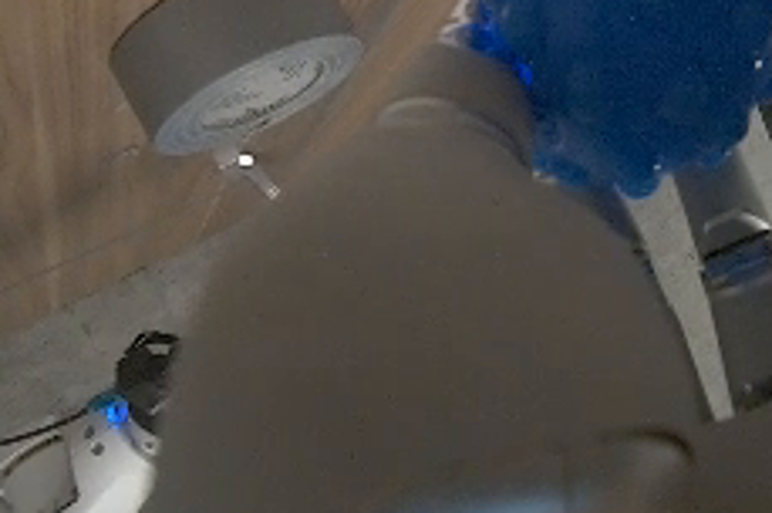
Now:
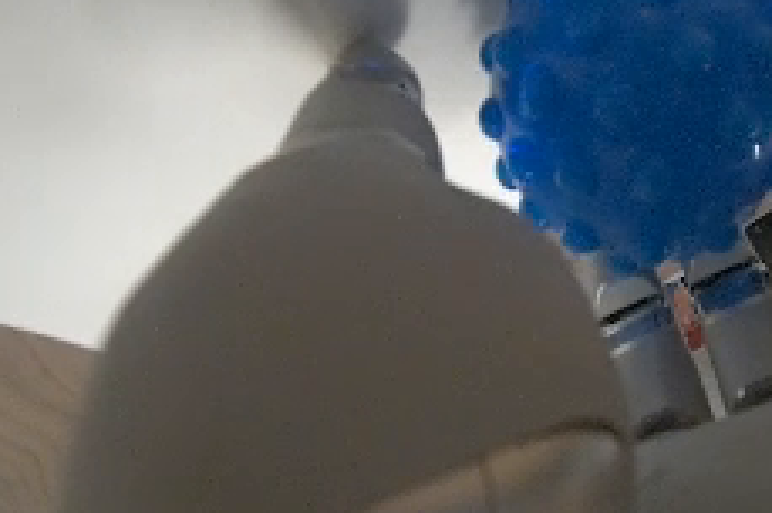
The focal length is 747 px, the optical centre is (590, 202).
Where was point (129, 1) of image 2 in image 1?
out of view
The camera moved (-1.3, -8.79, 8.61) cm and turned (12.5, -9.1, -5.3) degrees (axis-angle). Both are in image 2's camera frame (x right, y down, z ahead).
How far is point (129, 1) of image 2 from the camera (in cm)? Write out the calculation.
Match in image 1: out of view, so can't triangulate
Depth by eye: about 9.4 cm
